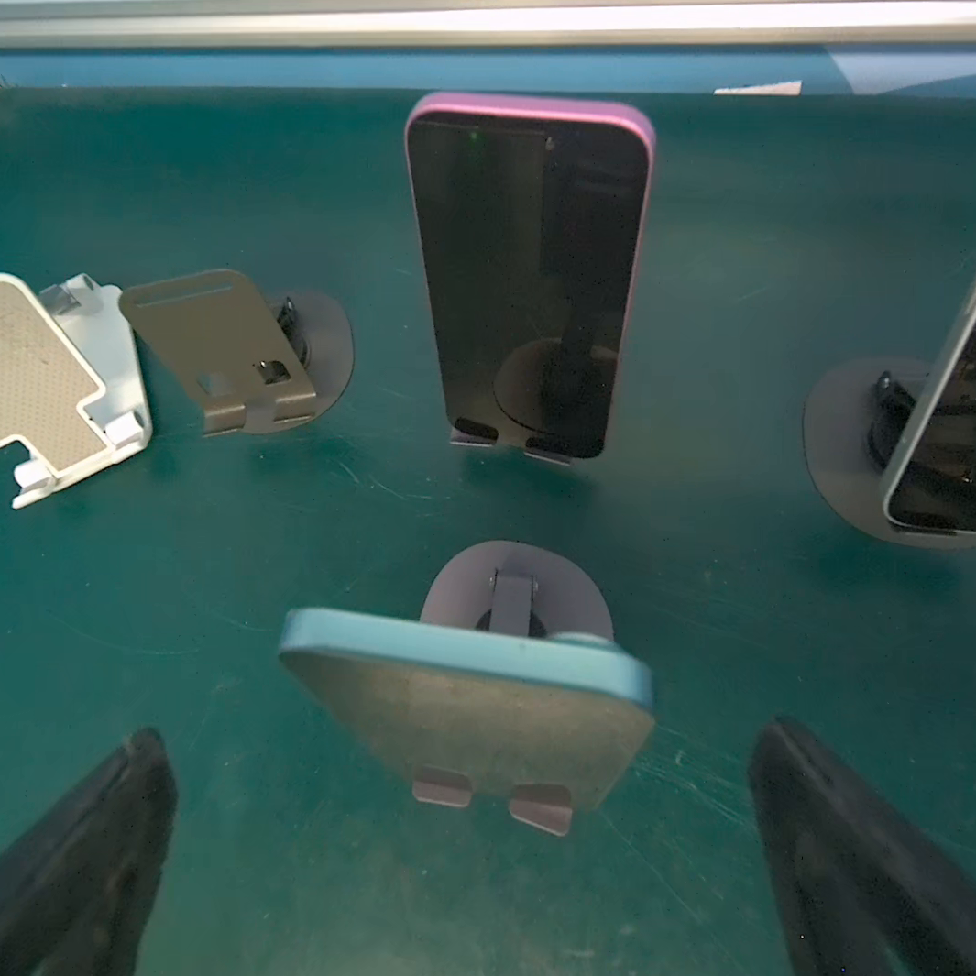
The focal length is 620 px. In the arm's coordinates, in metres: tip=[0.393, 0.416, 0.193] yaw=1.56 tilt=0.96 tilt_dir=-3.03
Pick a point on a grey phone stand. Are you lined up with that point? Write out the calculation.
Grey phone stand: at (517, 595)
Spot straight below the gripper: (522, 752)
Error right in the picture ≈ 0.002 m
Error up in the picture ≈ 0.054 m
Picture right, in the arm's axes = (cos(yaw), sin(yaw)) = (cos(1.56), sin(1.56)) = (0.011, 1.000)
Picture up, in the arm's axes = (-sin(yaw), cos(yaw)) = (-1.000, 0.011)
Move = error right × picture right + error up × picture up = 0.002 × (0.011, 1.000) + 0.054 × (-1.000, 0.011) = (-0.054, 0.003) m
New position = tip + move = (0.393, 0.416) + (-0.054, 0.003) = (0.339, 0.419) m
Length of the move = √((-0.054)² + 0.003²) = 0.054 m
Lined up (within 0.02 m)? 0.054 ≥ 0.02, so no
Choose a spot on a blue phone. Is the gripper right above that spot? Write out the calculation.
Blue phone: at (471, 709)
Spot straight below the gripper: (522, 752)
Error right in the picture ≈ 0.001 m
Error up in the picture ≈ 0.007 m
Picture right, in the arm's axes = (cos(yaw), sin(yaw)) = (cos(1.56), sin(1.56)) = (0.011, 1.000)
Picture up, in the arm's axes = (-sin(yaw), cos(yaw)) = (-1.000, 0.011)
Move = error right × picture right + error up × picture up = 0.001 × (0.011, 1.000) + 0.007 × (-1.000, 0.011) = (-0.007, 0.001) m
New position = tip + move = (0.393, 0.416) + (-0.007, 0.001) = (0.386, 0.417) m
Length of the move = √((-0.007)² + 0.001²) = 0.007 m
Lined up (within 0.02 m)? 0.007 < 0.02, so yes
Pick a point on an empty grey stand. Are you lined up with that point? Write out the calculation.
Empty grey stand: at (233, 347)
Spot straight below the gripper: (522, 752)
Error right in the picture ≈ -0.116 m
Error up in the picture ≈ 0.152 m
Picture right, in the arm's axes = (cos(yaw), sin(yaw)) = (cos(1.56), sin(1.56)) = (0.011, 1.000)
Picture up, in the arm's axes = (-sin(yaw), cos(yaw)) = (-1.000, 0.011)
Move = error right × picture right + error up × picture up = -0.116 × (0.011, 1.000) + 0.152 × (-1.000, 0.011) = (-0.153, -0.114) m
New position = tip + move = (0.393, 0.416) + (-0.153, -0.114) = (0.240, 0.302) m
Length of the move = √((-0.153)² + (-0.114)²) = 0.191 m
Lined up (within 0.02 m)? 0.191 ≥ 0.02, so no
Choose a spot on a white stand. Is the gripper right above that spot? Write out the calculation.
White stand: at (13, 378)
Spot straight below the gripper: (522, 752)
Error right in the picture ≈ -0.225 m
Error up in the picture ≈ 0.148 m
Picture right, in the arm's axes = (cos(yaw), sin(yaw)) = (cos(1.56), sin(1.56)) = (0.011, 1.000)
Picture up, in the arm's axes = (-sin(yaw), cos(yaw)) = (-1.000, 0.011)
Move = error right × picture right + error up × picture up = -0.225 × (0.011, 1.000) + 0.148 × (-1.000, 0.011) = (-0.150, -0.223) m
New position = tip + move = (0.393, 0.416) + (-0.150, -0.223) = (0.243, 0.193) m
Length of the move = √((-0.150)² + (-0.223)²) = 0.269 m
Lined up (within 0.02 m)? 0.269 ≥ 0.02, so no
